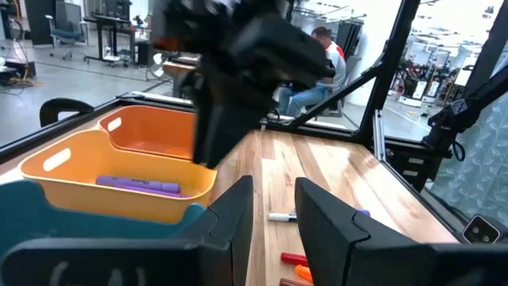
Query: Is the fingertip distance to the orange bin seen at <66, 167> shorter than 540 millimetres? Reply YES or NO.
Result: YES
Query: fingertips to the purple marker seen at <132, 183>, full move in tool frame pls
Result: left by 185 millimetres, down by 119 millimetres, forward by 223 millimetres
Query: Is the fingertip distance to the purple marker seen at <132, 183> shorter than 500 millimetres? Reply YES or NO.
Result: YES
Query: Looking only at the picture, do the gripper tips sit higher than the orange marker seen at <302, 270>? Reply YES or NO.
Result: YES
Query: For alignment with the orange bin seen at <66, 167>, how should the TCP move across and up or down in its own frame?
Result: left by 270 millimetres, down by 92 millimetres
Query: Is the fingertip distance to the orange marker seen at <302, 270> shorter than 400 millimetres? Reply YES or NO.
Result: YES
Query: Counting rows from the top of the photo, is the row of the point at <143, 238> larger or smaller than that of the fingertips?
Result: larger
